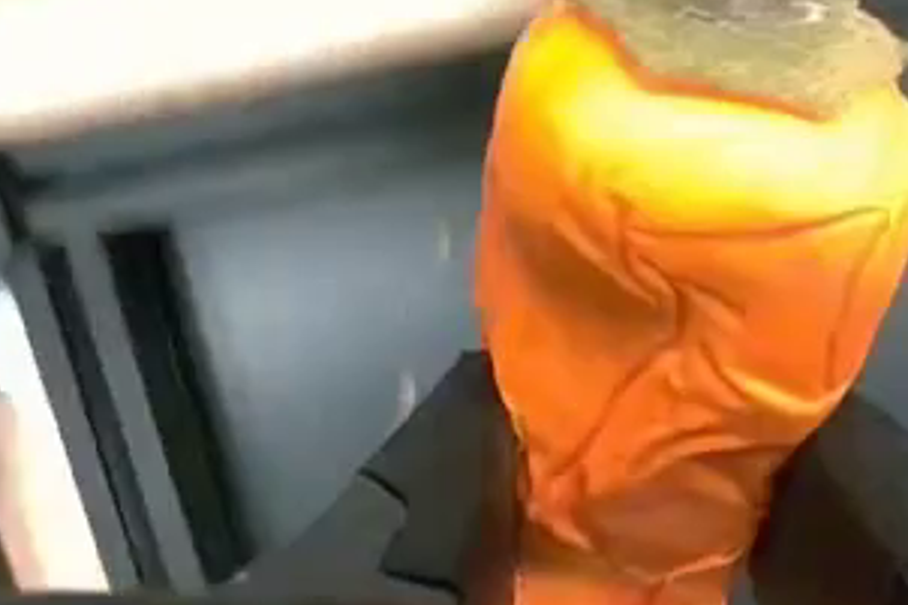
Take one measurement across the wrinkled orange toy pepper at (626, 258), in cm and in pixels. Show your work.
Real span ≈ 3.3 cm
Endpoints: (479, 241), (894, 290)
Apparent span = √((894 − 479)² + (290 − 241)²) = 418 px
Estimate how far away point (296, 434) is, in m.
0.19
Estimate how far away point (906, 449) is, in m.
0.08
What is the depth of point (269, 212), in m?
0.17
